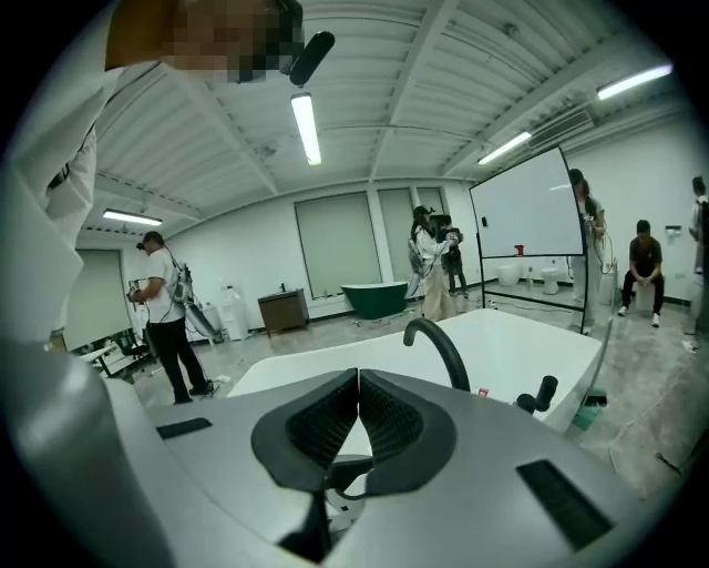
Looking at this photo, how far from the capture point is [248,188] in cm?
312.3

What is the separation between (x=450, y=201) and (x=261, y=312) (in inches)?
217.18

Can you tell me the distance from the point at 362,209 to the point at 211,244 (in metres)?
4.11

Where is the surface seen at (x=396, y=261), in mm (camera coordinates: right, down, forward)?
(998, -613, 4094)

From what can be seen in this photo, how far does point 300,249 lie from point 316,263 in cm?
50.5

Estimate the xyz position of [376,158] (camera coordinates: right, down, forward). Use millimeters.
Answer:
(374, -2399, 2687)

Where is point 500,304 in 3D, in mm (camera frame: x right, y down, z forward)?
(2838, 369, 2691)

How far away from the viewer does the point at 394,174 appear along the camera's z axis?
3.38 metres

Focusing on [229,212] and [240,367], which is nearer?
[240,367]

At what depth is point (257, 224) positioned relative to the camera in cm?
362.3

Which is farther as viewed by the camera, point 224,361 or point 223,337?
point 223,337

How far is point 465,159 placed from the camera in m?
2.65

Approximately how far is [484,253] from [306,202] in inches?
150.18

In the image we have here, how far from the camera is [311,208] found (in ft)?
12.29

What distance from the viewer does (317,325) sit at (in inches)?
150.57

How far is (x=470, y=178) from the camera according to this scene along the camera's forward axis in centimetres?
342.8

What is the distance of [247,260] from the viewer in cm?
373.9

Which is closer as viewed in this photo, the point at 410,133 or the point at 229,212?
the point at 410,133

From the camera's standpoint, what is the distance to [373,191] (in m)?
3.68

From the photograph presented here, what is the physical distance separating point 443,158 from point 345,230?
2.83 metres

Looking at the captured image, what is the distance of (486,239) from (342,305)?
10.787ft
